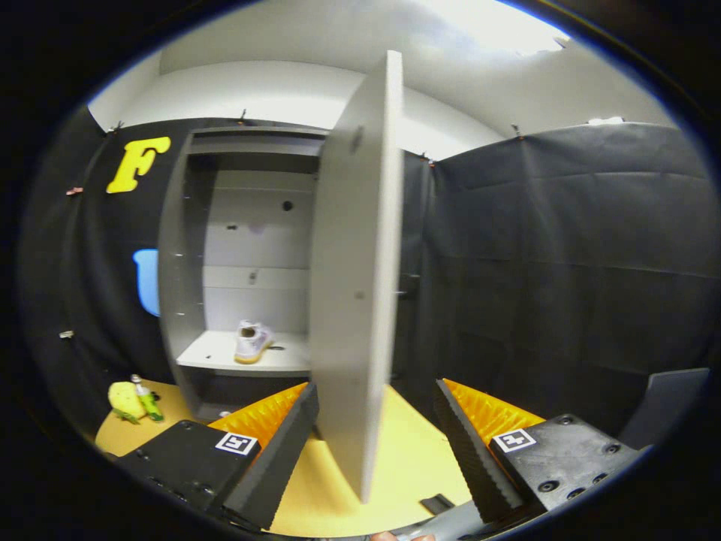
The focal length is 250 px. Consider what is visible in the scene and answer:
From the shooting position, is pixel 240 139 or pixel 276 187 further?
pixel 276 187

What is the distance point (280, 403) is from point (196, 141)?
63.9 centimetres

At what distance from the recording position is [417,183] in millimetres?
1183

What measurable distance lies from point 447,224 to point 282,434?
1136 mm

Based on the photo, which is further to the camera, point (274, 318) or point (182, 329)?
point (274, 318)

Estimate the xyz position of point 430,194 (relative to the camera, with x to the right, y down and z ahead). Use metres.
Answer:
(0.361, -0.463, 1.199)

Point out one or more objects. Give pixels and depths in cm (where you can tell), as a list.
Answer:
- small green bottle (152, 409)
- white shoe (252, 342): 55.3 cm
- grey panel (668, 406)
- grey shoe cabinet (188, 255): 55.2 cm

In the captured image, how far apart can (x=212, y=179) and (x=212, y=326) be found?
0.54 metres

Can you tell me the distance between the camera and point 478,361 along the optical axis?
849 millimetres

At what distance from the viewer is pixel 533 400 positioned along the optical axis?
0.59 metres

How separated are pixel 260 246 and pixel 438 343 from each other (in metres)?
0.90

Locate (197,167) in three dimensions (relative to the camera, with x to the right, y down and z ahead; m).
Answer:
(-0.442, -0.320, 0.495)

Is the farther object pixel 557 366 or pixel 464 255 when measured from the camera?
pixel 464 255

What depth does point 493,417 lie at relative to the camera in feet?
0.27

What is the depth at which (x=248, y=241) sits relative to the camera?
72.3 centimetres

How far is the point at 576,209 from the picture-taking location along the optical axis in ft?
1.79

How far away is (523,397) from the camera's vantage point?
632mm

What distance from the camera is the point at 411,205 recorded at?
1171mm
